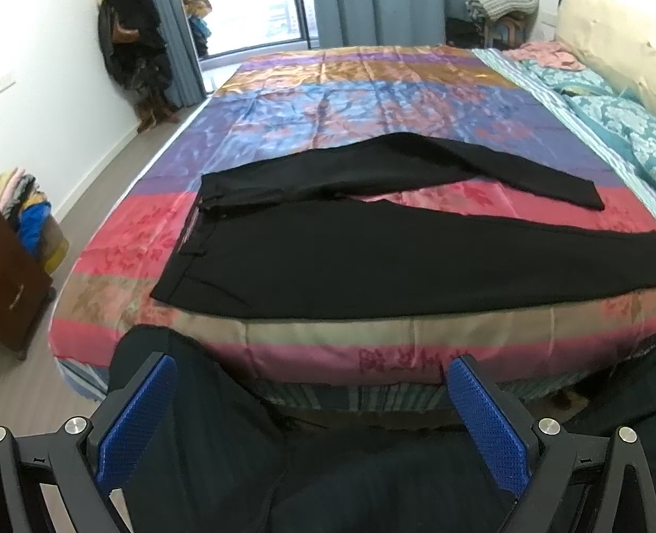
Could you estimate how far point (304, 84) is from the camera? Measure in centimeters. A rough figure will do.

111 cm

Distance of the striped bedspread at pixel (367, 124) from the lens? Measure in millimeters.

813 mm

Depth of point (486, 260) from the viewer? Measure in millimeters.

442 mm

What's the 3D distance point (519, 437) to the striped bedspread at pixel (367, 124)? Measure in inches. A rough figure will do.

34 in

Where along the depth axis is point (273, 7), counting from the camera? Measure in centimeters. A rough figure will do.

266 cm

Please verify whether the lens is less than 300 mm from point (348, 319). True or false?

false

